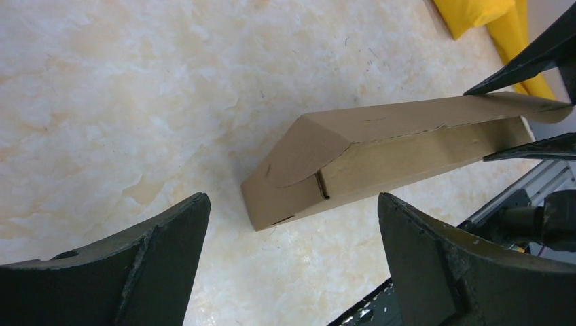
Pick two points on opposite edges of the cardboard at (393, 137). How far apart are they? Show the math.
Real size ≈ 31.3 cm
Edge pixels: (241, 184), (529, 96)
Size in pixels = sqrt((529 - 241)^2 + (184 - 96)^2) = 301 px
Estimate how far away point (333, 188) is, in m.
0.192
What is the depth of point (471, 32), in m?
0.638
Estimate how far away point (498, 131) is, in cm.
26.8
